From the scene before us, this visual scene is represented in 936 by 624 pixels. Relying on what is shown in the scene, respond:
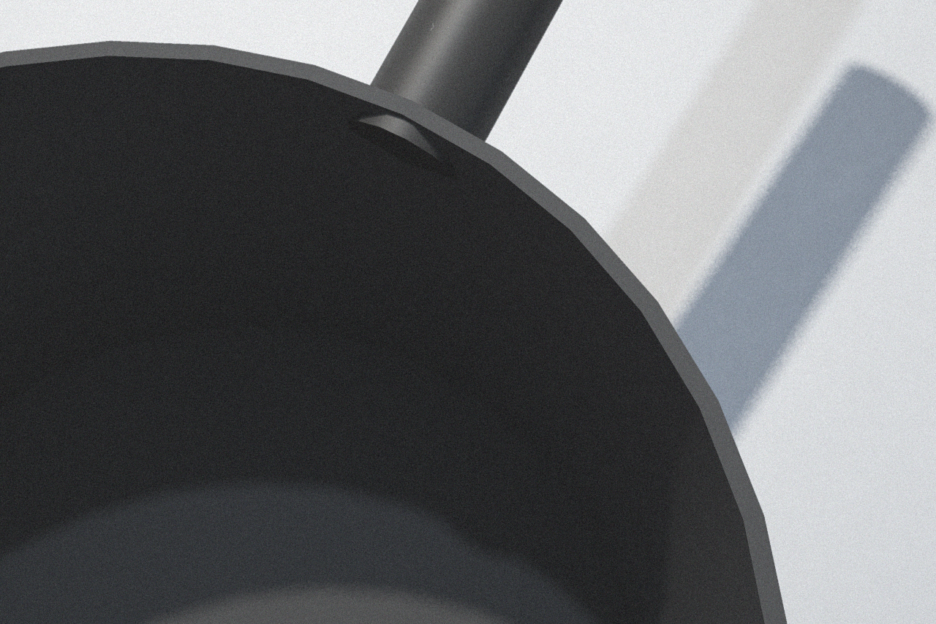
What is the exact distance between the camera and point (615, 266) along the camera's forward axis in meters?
0.177

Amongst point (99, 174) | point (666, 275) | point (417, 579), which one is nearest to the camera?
point (99, 174)

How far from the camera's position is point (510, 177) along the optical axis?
0.601 feet

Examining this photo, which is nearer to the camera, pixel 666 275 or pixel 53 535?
pixel 53 535

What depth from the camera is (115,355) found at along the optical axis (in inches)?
11.50

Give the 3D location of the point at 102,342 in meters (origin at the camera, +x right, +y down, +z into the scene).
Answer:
(-0.090, 0.007, 0.287)

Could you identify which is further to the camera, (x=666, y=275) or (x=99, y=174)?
(x=666, y=275)

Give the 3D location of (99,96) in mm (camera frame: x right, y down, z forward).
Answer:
(-64, -37, 203)

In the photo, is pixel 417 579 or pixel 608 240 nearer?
pixel 417 579

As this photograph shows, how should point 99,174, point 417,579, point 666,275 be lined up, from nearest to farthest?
1. point 99,174
2. point 417,579
3. point 666,275

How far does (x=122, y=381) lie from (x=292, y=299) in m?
0.049

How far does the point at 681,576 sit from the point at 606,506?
4.4cm

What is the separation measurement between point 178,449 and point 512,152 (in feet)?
0.385

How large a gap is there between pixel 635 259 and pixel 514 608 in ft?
0.313

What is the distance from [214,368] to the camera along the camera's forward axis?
0.952ft

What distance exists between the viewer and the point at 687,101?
1.058 feet

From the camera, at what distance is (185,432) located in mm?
284

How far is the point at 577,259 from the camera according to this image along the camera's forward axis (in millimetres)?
184

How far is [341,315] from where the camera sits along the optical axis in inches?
11.01

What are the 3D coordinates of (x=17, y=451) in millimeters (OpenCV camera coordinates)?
(-109, 34, 283)

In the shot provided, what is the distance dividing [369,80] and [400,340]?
0.086 metres

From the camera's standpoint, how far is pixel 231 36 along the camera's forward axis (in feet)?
1.094

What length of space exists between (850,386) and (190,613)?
167 mm
